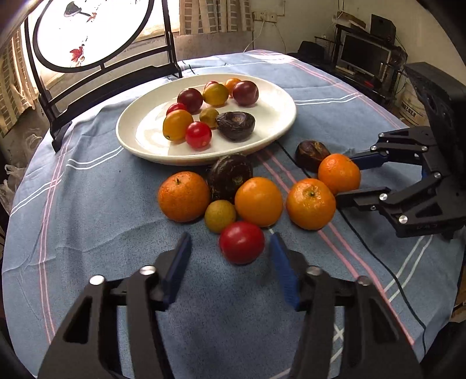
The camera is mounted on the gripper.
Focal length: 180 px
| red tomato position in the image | column 241, row 242 |
